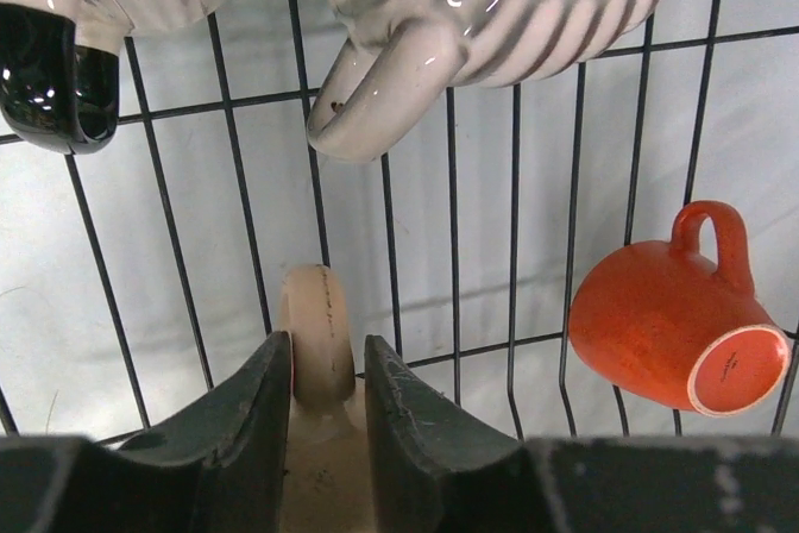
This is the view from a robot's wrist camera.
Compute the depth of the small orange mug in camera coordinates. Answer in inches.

From the viewpoint of this photo, the small orange mug is 7.2 inches away.

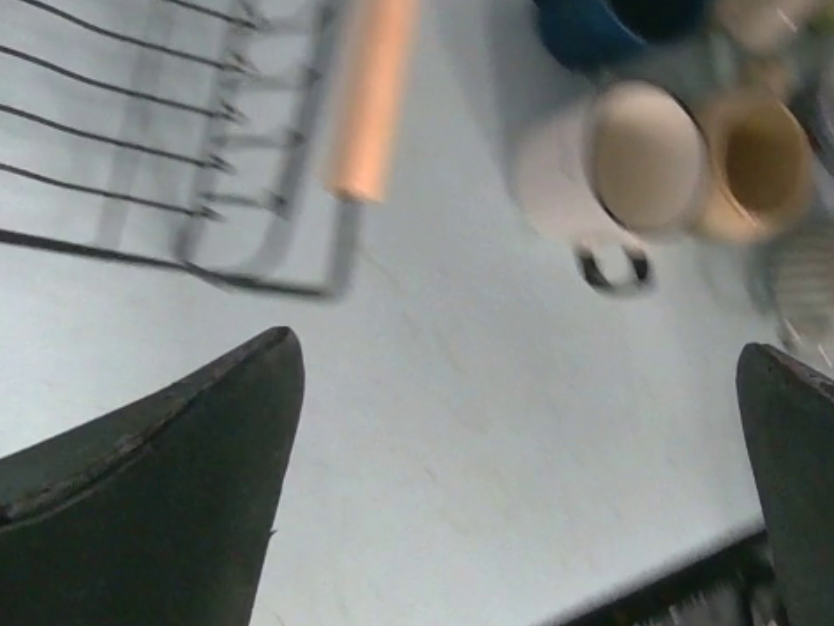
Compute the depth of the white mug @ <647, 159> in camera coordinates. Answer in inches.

From the viewpoint of this photo, the white mug @ <647, 159> is 18.4 inches away.

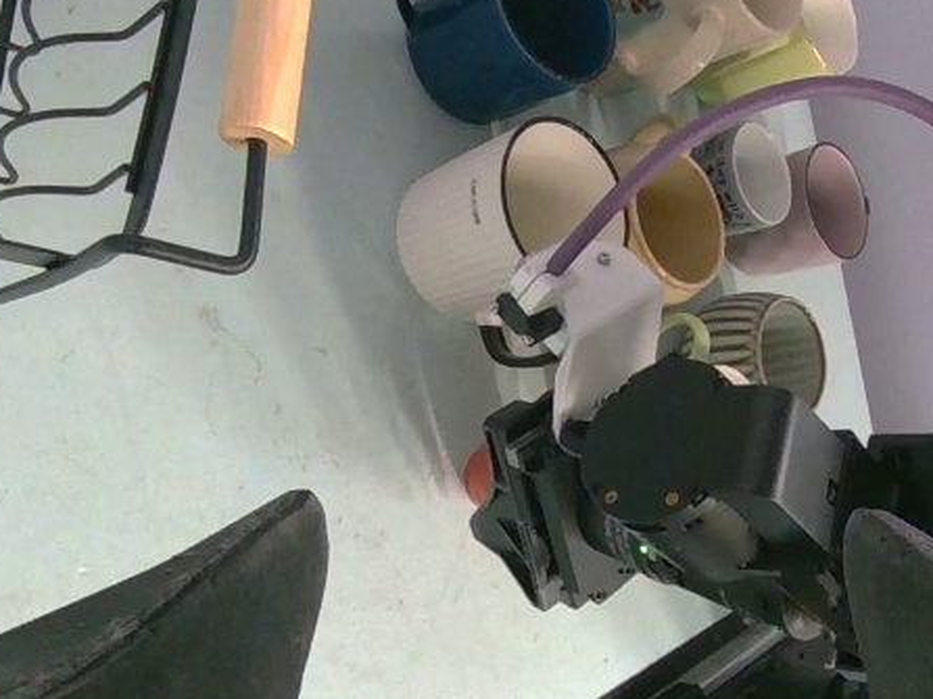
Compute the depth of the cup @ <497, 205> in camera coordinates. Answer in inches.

From the viewpoint of this photo, the cup @ <497, 205> is 16.4 inches away.

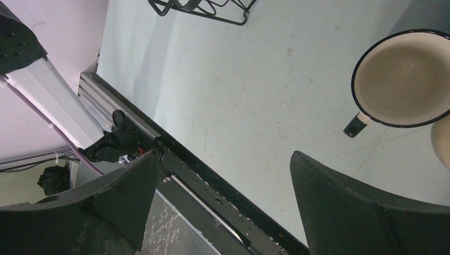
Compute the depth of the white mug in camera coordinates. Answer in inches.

From the viewpoint of this photo, the white mug is 11.0 inches away.

